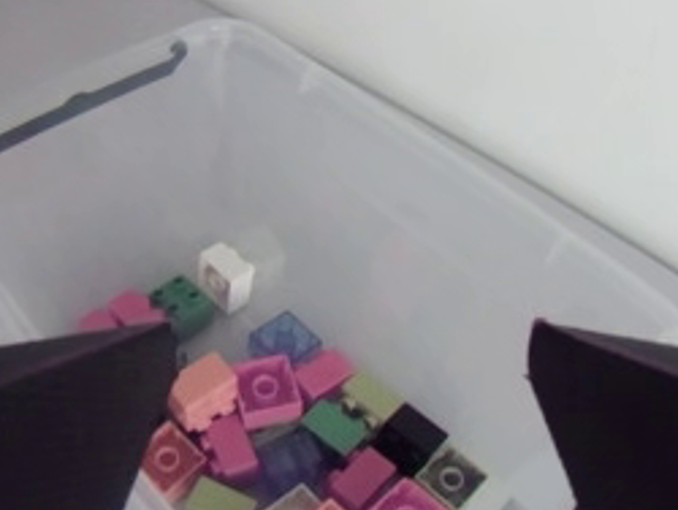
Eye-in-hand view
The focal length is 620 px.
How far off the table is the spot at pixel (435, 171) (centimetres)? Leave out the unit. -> 16.9
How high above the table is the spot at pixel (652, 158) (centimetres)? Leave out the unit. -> 7.5
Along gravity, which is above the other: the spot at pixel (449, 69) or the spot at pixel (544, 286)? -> spot at pixel (544, 286)
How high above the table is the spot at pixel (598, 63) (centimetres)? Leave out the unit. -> 12.6
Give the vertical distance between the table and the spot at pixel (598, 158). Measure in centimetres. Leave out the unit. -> 4.8
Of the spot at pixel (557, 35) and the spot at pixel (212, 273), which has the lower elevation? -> spot at pixel (212, 273)
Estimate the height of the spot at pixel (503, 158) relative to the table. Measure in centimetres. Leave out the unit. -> 0.0
